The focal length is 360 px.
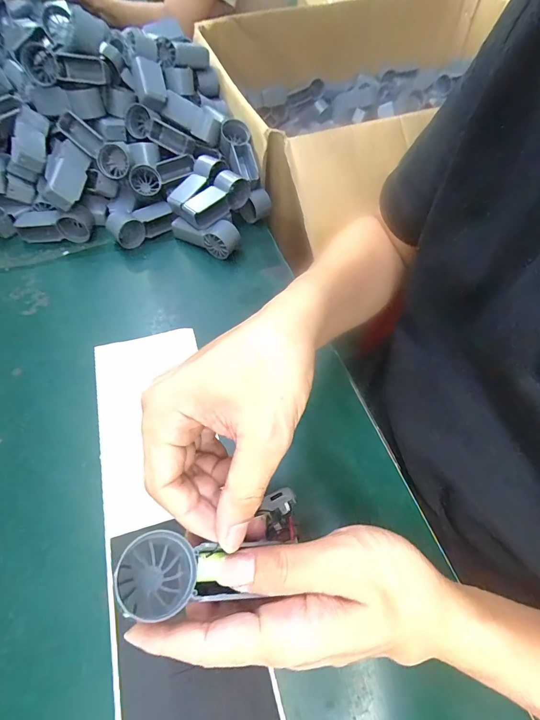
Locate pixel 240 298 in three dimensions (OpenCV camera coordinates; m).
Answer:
(-0.036, -0.075, 0.449)

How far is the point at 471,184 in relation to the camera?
0.799ft

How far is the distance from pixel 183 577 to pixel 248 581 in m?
0.04

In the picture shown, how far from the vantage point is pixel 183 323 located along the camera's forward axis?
427mm

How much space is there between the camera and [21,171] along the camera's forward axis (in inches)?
18.62

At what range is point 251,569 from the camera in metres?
0.19

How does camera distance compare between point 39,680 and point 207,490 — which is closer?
point 207,490

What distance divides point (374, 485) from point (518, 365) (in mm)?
160

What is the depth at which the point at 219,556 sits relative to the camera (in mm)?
194

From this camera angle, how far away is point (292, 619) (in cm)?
17.3

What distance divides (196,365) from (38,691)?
0.26 meters

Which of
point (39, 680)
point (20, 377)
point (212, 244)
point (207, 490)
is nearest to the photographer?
point (207, 490)

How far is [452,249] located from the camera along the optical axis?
278 millimetres

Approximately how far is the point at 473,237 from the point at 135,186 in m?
0.43

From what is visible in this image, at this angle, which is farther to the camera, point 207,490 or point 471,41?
point 471,41

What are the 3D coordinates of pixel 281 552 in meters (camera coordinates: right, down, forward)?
(0.006, 0.101, 0.190)

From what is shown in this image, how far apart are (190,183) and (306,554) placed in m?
0.46

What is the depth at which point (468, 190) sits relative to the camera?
24.6 centimetres

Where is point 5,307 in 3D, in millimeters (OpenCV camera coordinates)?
(-314, -63, 431)

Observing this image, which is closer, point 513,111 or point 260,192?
point 513,111

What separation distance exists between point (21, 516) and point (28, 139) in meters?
0.45

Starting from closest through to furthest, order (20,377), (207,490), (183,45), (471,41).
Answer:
(207,490), (20,377), (183,45), (471,41)

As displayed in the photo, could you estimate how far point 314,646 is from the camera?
16.7 cm
